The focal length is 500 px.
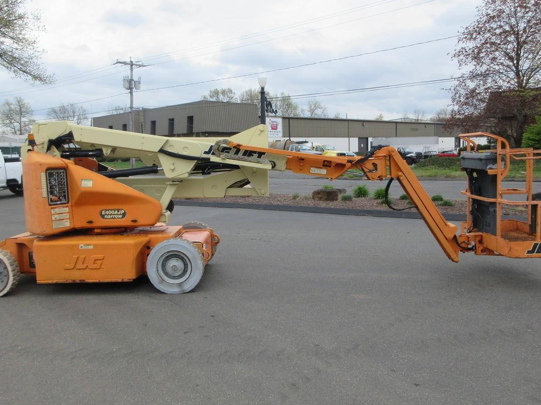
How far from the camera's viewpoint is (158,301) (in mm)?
6101

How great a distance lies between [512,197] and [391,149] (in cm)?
1265

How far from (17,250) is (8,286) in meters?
0.51

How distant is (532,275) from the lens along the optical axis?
7012 millimetres

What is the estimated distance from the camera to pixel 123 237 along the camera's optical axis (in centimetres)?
645

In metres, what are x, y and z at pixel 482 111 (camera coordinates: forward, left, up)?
(33.83, -14.32, 6.17)

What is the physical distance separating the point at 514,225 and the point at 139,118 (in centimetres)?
6222

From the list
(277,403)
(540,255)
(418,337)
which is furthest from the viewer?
(540,255)

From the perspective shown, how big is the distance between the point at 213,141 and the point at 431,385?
4.31m

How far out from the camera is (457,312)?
5.50 meters

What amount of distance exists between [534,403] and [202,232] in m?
4.94

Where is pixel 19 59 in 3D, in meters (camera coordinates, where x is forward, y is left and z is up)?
(23.65, 11.71, 6.69)

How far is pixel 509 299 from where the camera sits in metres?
5.93

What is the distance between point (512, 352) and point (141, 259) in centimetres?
440

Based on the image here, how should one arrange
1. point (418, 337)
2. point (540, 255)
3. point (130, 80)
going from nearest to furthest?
point (418, 337) → point (540, 255) → point (130, 80)

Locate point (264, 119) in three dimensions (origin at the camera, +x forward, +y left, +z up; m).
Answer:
(21.66, 0.27, 3.60)

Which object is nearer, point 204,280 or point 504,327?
point 504,327

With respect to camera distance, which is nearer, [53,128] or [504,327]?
[504,327]

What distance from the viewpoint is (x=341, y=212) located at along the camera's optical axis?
13.5m

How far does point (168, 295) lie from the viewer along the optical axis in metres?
6.31

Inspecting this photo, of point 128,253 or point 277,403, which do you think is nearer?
point 277,403

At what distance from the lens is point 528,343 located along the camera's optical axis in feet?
15.2

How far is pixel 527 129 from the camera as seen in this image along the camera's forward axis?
104 feet
